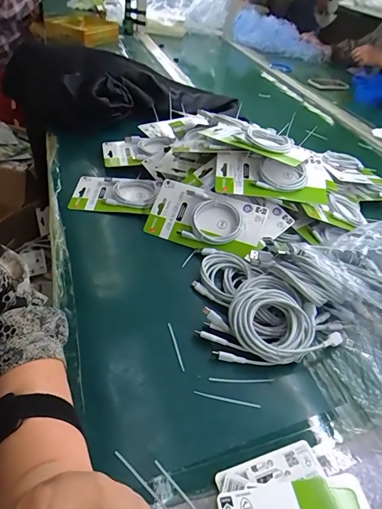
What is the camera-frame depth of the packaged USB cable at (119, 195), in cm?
63.7
